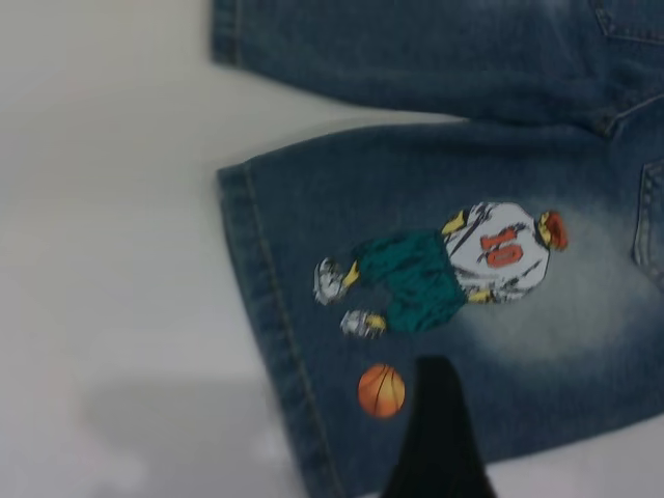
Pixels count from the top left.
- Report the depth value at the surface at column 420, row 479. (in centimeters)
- 8.4 cm
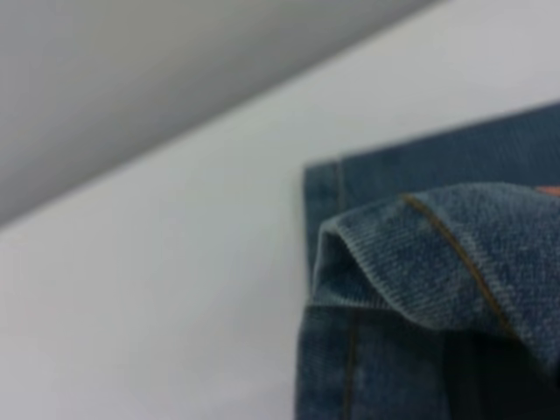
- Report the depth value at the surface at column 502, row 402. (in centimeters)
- 8.5 cm
